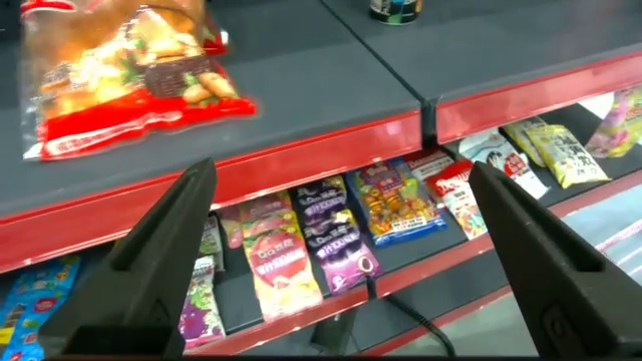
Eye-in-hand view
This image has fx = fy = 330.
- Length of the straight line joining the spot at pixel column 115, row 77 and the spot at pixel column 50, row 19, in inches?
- ~2.9 in
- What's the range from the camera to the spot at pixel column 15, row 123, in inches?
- ~12.0 in
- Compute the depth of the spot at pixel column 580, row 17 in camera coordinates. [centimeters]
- ~44.8 cm
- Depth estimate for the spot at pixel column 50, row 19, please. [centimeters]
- ~27.0 cm
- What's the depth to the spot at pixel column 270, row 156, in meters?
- ~0.281 m
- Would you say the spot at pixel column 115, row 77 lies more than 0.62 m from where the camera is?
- No
